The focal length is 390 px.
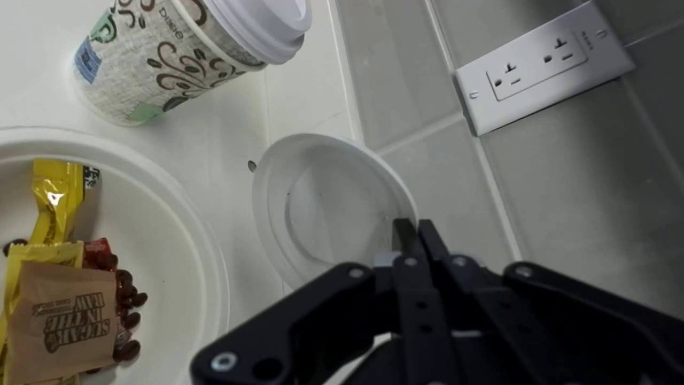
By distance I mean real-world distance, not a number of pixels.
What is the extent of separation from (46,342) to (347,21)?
15.80 inches

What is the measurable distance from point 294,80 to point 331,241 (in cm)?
28.9

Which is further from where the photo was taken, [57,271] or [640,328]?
[57,271]

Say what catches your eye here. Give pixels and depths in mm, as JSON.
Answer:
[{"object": "black-and-white code block", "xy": [92, 176], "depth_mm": 199}, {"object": "white lid", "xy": [342, 203], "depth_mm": 193}, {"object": "lidded paper cup", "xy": [171, 61], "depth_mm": 225}, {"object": "white plate", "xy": [208, 267], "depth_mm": 238}, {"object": "wall outlet", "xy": [545, 70], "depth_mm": 303}]

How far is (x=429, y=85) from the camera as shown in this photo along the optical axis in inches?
14.26

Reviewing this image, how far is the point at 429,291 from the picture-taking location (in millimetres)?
104

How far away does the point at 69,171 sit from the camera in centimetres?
18.9

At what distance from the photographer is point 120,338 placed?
0.710 ft

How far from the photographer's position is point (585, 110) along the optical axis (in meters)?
0.285

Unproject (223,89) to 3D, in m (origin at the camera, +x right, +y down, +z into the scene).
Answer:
(-0.123, -0.107, 0.397)

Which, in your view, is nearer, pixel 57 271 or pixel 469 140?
pixel 57 271

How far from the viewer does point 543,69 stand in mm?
304

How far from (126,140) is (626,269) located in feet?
1.137

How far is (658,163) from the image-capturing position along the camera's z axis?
0.834ft

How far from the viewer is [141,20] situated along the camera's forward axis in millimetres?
215

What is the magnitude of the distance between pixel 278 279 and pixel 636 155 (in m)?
0.296

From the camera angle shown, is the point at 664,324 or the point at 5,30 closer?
the point at 664,324

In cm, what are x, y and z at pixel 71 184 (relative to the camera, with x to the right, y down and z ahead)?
(-13.1, -0.5, 18.9)
